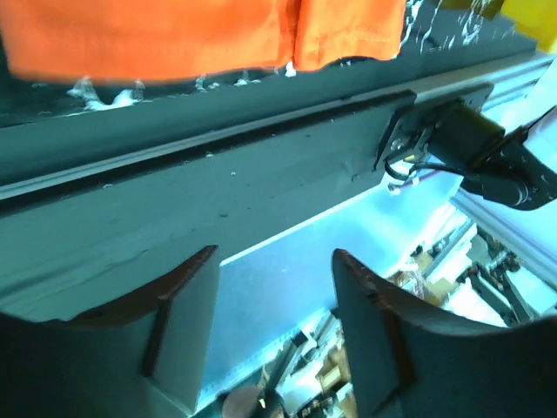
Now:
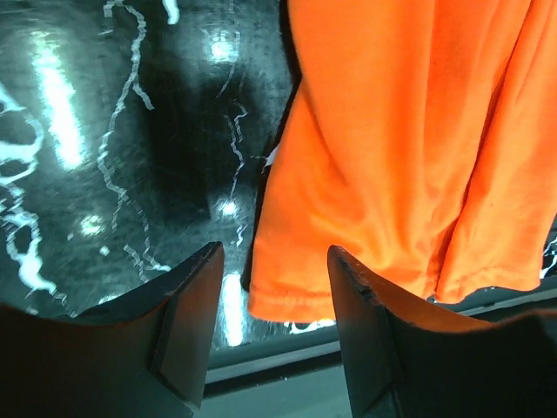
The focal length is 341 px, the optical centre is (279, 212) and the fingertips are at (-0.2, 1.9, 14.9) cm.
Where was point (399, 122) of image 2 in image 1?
out of view
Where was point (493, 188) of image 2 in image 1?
out of view
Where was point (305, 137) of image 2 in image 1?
out of view
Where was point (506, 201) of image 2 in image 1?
out of view
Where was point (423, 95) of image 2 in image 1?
out of view
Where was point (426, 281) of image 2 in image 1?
[279, 40]
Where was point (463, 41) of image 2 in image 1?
out of view
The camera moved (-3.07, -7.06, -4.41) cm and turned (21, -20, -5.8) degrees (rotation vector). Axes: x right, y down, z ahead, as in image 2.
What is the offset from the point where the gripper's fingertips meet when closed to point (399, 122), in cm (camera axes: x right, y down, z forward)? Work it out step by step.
In image 1: out of view, so can't triangulate
Depth: about 15.5 cm
Right of the camera = (x - centre x) * depth / focal length = (399 - 279) * 15.5 / 341 = 5.5 cm
Down from the camera = (y - centre y) * depth / focal length = (122 - 212) * 15.5 / 341 = -4.1 cm
Offset = (right, down, depth) - fingertips = (5.5, -4.1, 15.5) - (-0.2, 1.9, 14.9) = (5.7, -6.0, 0.6) cm
Would closing now pinch that exact spot? no
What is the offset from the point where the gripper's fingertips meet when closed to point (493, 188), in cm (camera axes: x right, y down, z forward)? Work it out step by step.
In image 1: out of view, so can't triangulate
Depth: about 19.8 cm
Right of the camera: about 12.6 cm
Down from the camera: about -1.4 cm
Offset = (right, down, depth) - fingertips = (12.6, -1.4, 19.8) - (-0.2, 1.9, 14.9) = (12.8, -3.3, 4.9) cm
Would closing now pinch that exact spot? no
